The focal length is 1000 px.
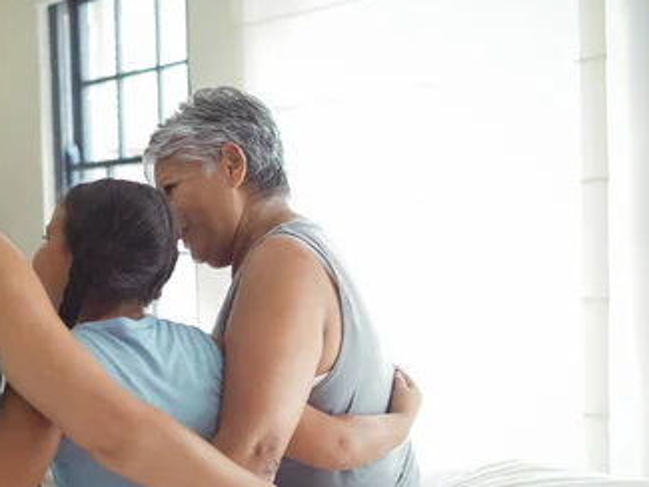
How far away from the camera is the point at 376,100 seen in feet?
9.59

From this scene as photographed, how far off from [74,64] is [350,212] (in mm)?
2210

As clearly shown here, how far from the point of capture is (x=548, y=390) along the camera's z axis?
2.47 metres

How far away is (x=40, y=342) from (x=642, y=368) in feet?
5.30

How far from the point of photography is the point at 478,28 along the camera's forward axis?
2.61 metres

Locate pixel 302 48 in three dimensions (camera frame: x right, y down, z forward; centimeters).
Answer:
(-7, -61, 316)

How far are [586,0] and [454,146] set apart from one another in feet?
1.67

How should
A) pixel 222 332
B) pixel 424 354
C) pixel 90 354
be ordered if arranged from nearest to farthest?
pixel 90 354
pixel 222 332
pixel 424 354

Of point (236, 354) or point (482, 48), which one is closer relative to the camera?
point (236, 354)

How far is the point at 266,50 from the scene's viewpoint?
3.31m

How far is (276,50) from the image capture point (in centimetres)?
327

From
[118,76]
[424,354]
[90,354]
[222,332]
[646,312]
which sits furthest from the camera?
[118,76]

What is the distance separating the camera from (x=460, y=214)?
8.79ft

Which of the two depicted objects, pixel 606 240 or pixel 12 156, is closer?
pixel 606 240

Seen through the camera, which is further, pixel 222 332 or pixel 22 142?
pixel 22 142

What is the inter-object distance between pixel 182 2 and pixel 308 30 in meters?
1.09

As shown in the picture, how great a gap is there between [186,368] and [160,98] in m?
3.03

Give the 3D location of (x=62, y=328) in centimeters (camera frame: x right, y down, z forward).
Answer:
(-29, 10, 111)

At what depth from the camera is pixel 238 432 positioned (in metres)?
1.27

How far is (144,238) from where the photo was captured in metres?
1.33

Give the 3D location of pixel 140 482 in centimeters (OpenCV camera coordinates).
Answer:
(-21, 27, 113)

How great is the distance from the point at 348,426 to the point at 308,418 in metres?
0.09

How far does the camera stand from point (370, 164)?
9.66 ft
